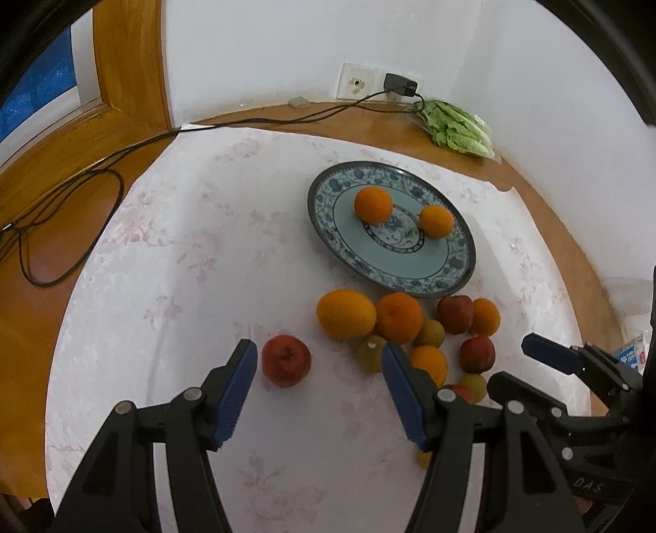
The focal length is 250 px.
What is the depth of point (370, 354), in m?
0.150
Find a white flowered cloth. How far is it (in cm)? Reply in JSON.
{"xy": [185, 254], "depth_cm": 18.5}
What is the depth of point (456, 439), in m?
0.052
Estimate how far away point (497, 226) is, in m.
0.285
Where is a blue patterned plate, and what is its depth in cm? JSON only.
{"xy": [459, 263], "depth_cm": 21.6}
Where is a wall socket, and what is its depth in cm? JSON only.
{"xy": [356, 82], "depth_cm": 40.5}
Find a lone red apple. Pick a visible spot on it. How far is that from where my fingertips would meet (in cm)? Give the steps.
Where the fingertips would meet: at (316, 345), depth: about 13.1 cm
Lone red apple: at (286, 360), depth: about 13.1 cm
Ahead = object depth - fingertip depth = 13.1 - 13.1 = 0.0 cm
Right of the fingertips: about -1.7 cm
Down from the fingertips: about 0.9 cm
Total distance = sqrt(ahead^2 + right^2 + down^2) = sqrt(0.0^2 + (-1.7)^2 + 0.9^2) = 1.9 cm
